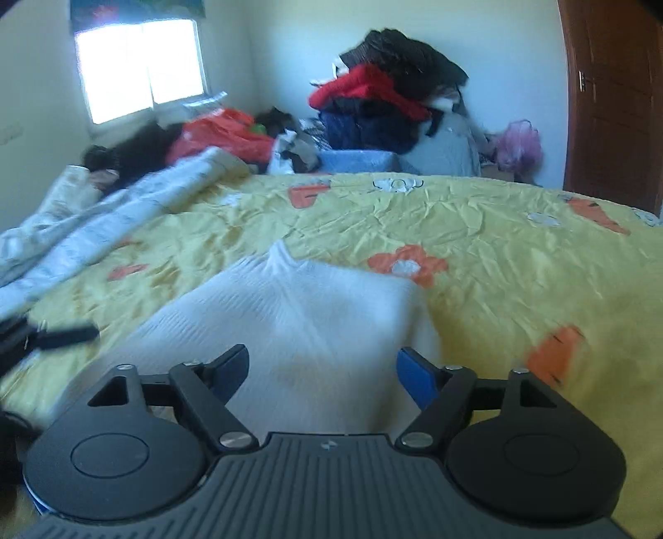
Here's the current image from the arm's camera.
### Quick one: depth of the rumpled white quilt at pixel <103, 224> in millimetres?
Approximately 515 mm.

### how far away is the yellow bedsheet at pixel <517, 231> from the point at <272, 157>
I need it in millimetres.
Approximately 700 mm.

### How much distance separates the camera from the point at <385, 359> in millimetres?
Approximately 172 mm.

### please estimate depth for the yellow bedsheet at pixel <517, 231>
I need it in millimetres.
Approximately 379 mm.

### Calculate the distance from the rumpled white quilt at pixel <103, 224> to the point at <385, 359>. I need it in millimetres.
Approximately 626 mm.

### Report the depth value at the point at <154, 303>. I need it in millimetres.
Approximately 345 mm.

